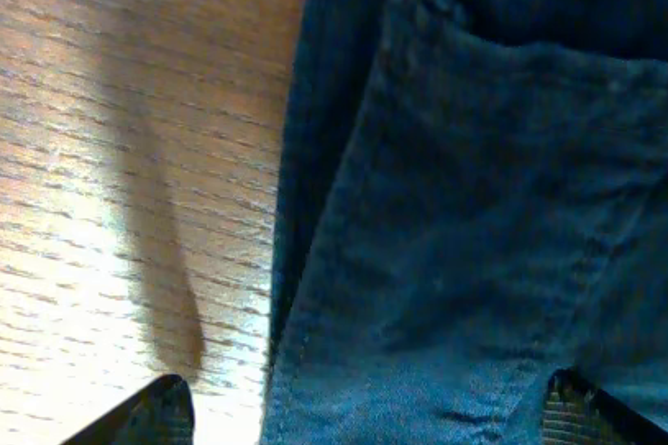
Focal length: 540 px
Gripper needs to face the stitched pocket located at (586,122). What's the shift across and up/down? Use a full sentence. The in-plane displacement between the gripper axis and the stitched pocket located at (586,122) amounts to 3.6 centimeters to the right and 4.8 centimeters up.
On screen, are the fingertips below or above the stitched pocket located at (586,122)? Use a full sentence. The fingertips appear below the stitched pocket located at (586,122) in the picture.
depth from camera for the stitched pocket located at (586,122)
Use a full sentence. Measured from the camera, the stitched pocket located at (586,122) is 8.5 centimeters away.
